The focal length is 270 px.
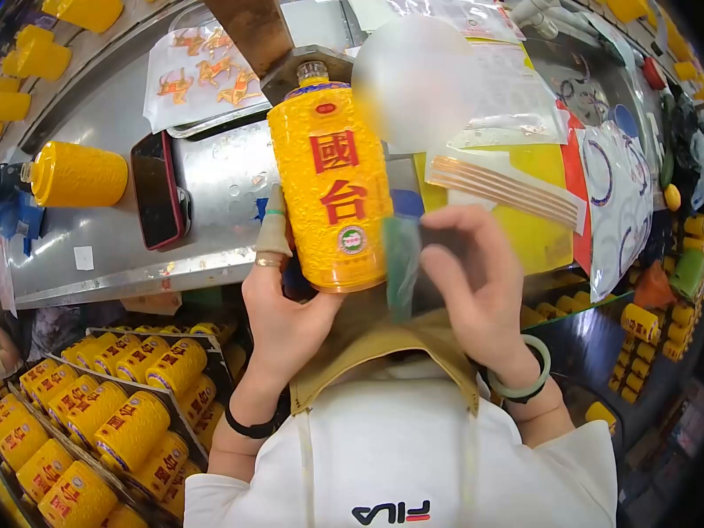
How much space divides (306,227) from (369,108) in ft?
0.62

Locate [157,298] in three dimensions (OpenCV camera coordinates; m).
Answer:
(-0.524, 0.099, 0.590)

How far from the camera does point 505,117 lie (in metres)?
0.28

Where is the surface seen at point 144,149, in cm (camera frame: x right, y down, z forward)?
(-30.0, -16.5, 28.1)

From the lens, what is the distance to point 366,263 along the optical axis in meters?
0.20

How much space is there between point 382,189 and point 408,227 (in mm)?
38

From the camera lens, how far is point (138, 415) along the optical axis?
11.26 inches

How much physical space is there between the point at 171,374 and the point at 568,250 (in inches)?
28.57

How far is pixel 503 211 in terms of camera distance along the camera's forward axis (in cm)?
30.0

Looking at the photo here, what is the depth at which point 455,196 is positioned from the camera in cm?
29.5

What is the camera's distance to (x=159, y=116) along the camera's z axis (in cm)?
26.8

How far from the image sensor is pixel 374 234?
0.20 metres

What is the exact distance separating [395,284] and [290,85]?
0.20 m

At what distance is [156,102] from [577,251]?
672 mm

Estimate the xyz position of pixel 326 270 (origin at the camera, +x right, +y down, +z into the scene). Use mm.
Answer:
(-19, 5, 205)

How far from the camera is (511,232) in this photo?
1.001 feet

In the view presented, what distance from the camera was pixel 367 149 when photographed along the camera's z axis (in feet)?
0.59

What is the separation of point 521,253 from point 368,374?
25.0cm
